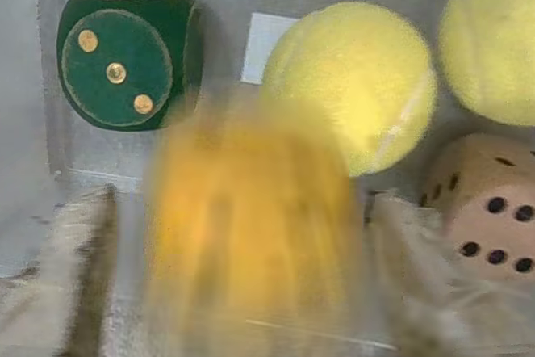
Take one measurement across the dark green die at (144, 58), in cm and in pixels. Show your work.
True size ≈ 5.8 cm
Endpoints: (56, 58), (203, 58)
Size in pixels = 203 − 56 = 147 px
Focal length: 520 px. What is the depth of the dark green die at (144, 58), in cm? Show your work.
Distance = focal length × true size / size in pixels = 520 × 5.8 / 147 = 20.5 cm
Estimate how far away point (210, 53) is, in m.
0.238
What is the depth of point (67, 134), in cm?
27.3
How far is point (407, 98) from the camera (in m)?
0.178
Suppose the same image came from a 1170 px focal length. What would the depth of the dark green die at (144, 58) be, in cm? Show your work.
Distance = focal length × true size / size in pixels = 1170 × 5.8 / 147 = 46.2 cm
